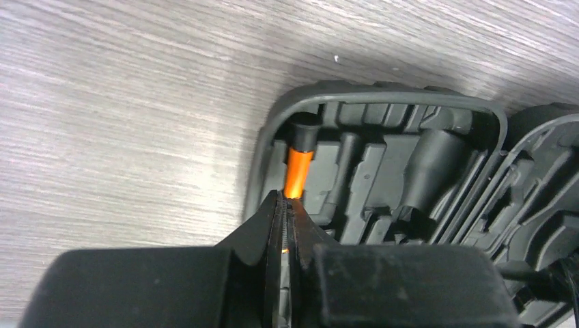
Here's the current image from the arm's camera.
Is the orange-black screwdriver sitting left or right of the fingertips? From what I can see, right.
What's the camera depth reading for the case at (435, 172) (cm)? It's roughly 18.5 centimeters from the lens.
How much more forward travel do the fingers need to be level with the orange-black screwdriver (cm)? Looks like 3.2 centimeters.
